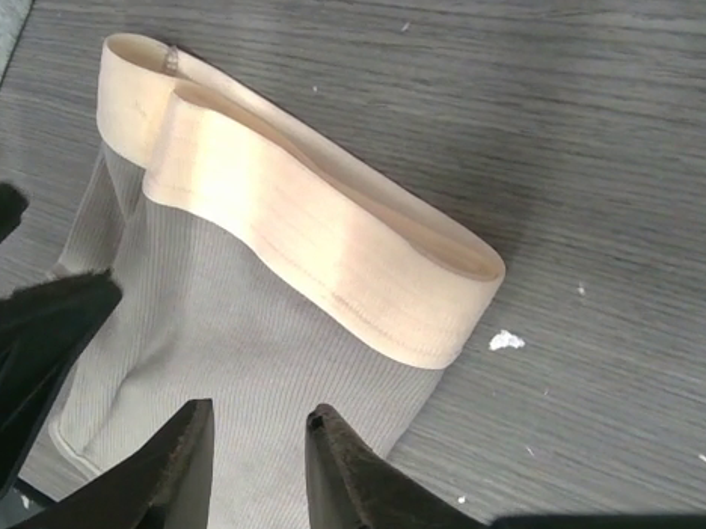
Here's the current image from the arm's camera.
Ranking the grey cloth seen at (216, 335) and the cream waistband by distance from the camera, which comes out farther?
Answer: the grey cloth
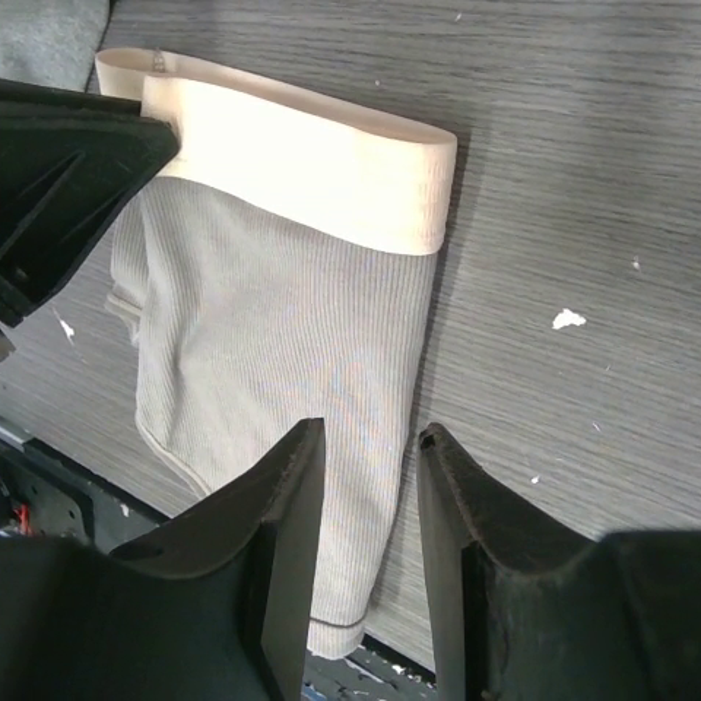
Ranking the cream waistband and the grey cloth seen at (28, 43) by distance from the camera, which comes out farther?
Answer: the grey cloth
